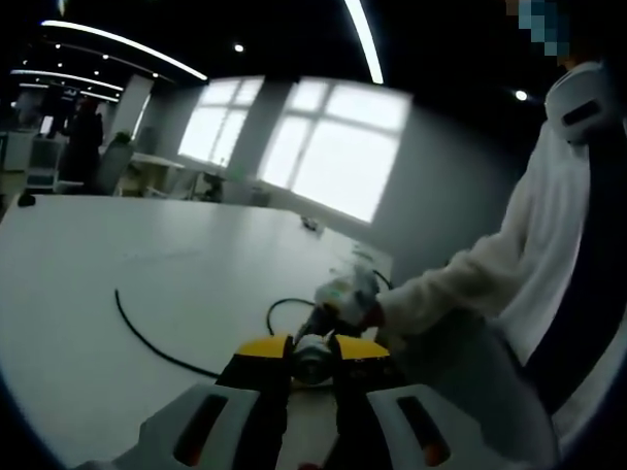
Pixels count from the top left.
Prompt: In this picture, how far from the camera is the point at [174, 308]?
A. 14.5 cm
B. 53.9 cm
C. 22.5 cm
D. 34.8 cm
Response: D

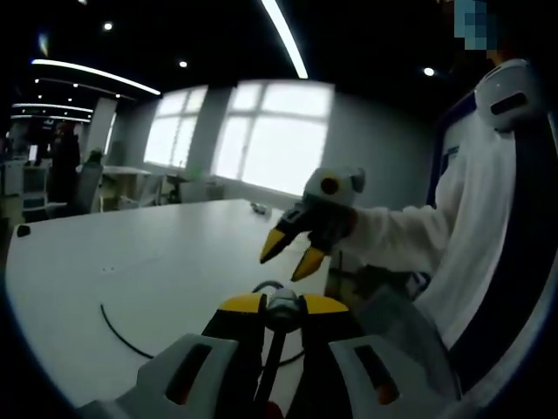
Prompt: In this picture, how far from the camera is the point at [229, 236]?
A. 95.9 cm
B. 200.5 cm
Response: A

